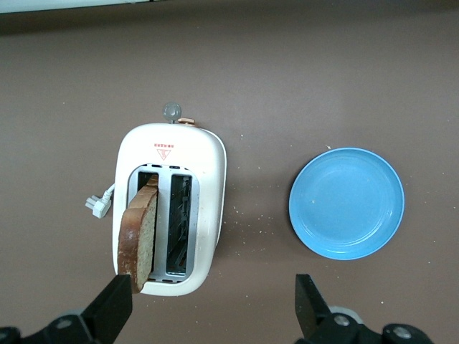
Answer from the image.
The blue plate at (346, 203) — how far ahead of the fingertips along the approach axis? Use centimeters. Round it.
33 cm
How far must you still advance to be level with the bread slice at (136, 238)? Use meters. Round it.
0.11 m
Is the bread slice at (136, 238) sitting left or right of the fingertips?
left
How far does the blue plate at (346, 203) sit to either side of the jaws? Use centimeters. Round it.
21 cm right
